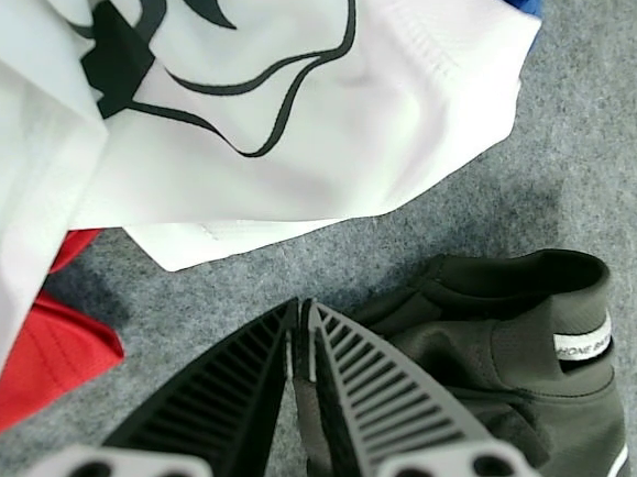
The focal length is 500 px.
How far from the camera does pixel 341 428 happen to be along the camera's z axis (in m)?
0.089

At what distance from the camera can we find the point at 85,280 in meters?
0.146

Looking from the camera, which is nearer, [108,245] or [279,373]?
[279,373]

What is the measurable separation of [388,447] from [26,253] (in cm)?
9.5

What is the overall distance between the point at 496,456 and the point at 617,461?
0.589ft

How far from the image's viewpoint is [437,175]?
14.7 centimetres

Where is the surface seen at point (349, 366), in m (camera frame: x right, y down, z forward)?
(0.006, 0.026, 0.102)

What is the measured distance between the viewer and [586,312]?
16.5 cm

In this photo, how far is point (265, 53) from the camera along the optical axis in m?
0.123

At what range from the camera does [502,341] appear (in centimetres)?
15.3

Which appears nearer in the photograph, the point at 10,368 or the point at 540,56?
the point at 10,368

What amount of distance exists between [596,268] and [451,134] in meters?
0.079

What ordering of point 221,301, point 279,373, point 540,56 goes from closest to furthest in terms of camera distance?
1. point 279,373
2. point 221,301
3. point 540,56

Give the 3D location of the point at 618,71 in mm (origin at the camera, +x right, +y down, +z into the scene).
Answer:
(130, -72, 215)

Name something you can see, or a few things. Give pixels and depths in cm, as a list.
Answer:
- white shirt [249,99]: 12.3 cm
- red shirt [39,352]: 13.7 cm

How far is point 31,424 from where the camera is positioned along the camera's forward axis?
14.4 cm

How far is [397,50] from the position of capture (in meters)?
0.137
